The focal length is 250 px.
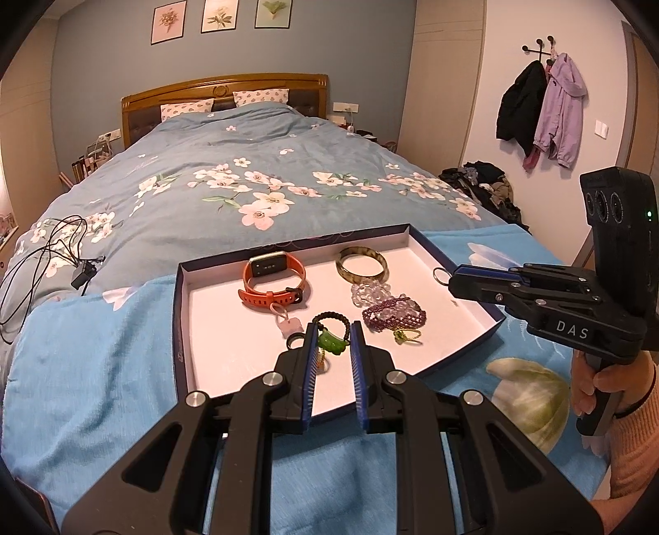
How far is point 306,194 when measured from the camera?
639 mm

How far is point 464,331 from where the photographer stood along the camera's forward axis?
237mm

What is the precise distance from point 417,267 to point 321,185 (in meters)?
0.527

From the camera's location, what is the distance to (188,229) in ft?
1.362

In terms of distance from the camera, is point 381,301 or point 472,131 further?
point 472,131

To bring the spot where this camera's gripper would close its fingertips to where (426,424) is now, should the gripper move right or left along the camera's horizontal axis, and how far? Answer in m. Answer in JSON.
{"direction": "right", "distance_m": 0.026}

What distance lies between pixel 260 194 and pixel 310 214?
0.427 ft

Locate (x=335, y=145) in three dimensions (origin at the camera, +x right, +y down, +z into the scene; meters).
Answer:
(0.012, -0.586, 1.151)

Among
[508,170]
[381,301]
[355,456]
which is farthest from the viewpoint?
[508,170]

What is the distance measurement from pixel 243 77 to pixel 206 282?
2.069 meters

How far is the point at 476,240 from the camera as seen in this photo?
389mm

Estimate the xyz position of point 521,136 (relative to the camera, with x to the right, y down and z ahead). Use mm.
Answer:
(1123, -763, 1045)

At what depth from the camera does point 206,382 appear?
0.172m

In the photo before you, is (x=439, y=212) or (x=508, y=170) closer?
(x=439, y=212)

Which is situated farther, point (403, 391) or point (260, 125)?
point (260, 125)

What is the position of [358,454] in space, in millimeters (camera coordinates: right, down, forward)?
(18, 134, 143)

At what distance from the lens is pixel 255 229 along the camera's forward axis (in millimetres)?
452

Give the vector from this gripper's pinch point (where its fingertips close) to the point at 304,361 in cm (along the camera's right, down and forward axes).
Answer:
(-1.1, 0.2, -3.9)

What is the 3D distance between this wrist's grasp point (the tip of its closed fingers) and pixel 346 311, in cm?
11.8

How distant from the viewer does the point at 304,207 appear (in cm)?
54.3

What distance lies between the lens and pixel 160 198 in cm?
48.9

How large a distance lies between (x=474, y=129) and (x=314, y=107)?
1324 millimetres

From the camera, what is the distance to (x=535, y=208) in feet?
3.997

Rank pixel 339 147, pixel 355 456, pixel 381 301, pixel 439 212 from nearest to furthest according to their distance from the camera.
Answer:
pixel 355 456 < pixel 381 301 < pixel 439 212 < pixel 339 147

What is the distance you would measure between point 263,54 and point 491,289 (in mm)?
2312

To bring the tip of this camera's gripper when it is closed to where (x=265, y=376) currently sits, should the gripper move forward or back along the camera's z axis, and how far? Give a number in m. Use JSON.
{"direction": "back", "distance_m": 0.051}

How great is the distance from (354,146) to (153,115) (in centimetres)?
165.9
